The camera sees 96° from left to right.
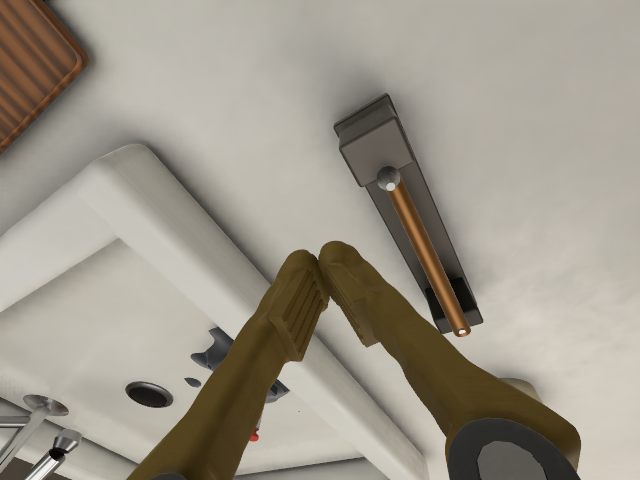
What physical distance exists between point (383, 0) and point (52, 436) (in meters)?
0.990

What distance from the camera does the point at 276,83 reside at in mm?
243

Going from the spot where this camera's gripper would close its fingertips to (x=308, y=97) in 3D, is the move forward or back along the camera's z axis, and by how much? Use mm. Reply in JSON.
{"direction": "forward", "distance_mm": 112}

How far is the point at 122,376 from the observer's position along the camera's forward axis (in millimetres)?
516

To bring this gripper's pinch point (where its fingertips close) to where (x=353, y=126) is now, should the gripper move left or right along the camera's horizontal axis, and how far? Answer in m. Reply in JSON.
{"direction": "right", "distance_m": 0.024}

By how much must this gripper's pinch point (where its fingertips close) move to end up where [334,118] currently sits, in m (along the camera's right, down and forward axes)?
(0.011, -0.121, 0.120)

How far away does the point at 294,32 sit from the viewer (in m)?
0.222

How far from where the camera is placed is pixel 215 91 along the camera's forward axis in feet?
0.820

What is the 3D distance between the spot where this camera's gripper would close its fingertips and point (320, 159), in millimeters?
168

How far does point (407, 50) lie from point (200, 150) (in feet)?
0.658

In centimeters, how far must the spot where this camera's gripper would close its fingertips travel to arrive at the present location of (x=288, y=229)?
19.4

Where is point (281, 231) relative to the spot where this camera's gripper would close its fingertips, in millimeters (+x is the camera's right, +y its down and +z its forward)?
(-45, -24, 191)

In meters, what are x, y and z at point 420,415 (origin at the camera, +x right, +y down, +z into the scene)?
(0.184, 0.321, 0.531)

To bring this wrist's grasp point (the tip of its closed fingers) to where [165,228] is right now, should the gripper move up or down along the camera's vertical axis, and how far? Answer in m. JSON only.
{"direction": "up", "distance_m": 0.024}

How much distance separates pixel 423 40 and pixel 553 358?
0.453m

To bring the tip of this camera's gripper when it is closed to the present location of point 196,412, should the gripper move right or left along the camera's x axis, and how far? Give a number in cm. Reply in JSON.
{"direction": "left", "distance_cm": 3.3}

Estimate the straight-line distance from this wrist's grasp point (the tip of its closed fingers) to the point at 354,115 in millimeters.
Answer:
154

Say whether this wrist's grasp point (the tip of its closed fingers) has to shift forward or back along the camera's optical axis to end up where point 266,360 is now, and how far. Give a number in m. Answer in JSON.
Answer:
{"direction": "back", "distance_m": 0.042}

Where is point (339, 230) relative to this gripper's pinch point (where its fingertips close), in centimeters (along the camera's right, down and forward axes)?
(2.0, -2.5, 18.5)

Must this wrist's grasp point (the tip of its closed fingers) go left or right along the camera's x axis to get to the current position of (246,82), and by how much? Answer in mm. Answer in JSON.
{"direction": "left", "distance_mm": 64}
